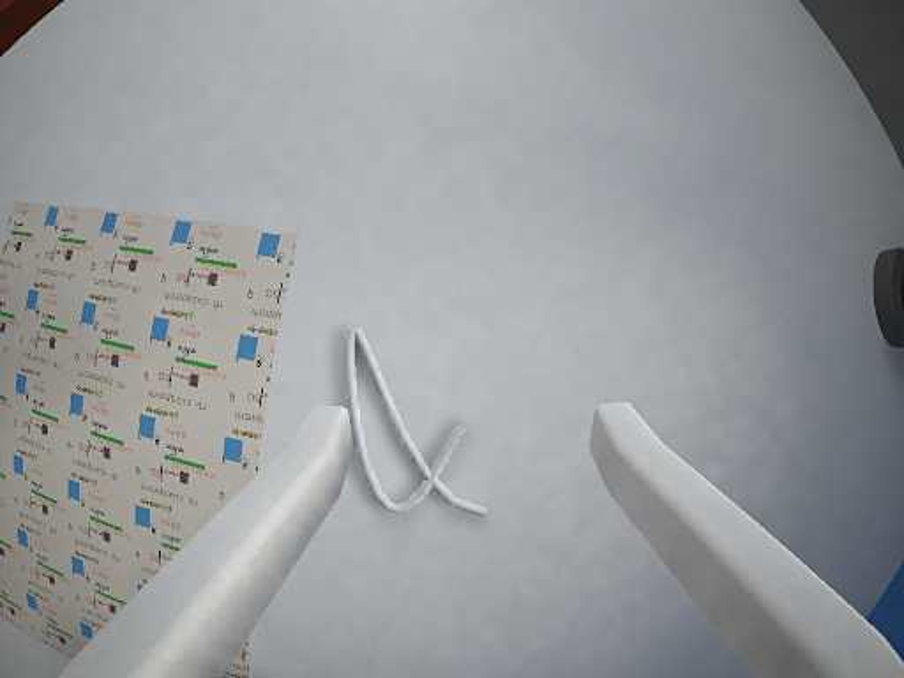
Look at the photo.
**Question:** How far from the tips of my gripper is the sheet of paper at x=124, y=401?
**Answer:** 19.5 centimetres.

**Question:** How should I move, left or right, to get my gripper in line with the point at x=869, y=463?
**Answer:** Right.

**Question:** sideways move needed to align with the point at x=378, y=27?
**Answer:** Left 4.6 centimetres.

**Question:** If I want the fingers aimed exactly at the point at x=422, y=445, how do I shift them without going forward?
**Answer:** Left 1.8 centimetres and down 6.9 centimetres.

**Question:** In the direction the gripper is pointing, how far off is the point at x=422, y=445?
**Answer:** 8.7 centimetres.

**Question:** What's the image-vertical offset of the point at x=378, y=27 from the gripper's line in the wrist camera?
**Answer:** Up 14.1 centimetres.

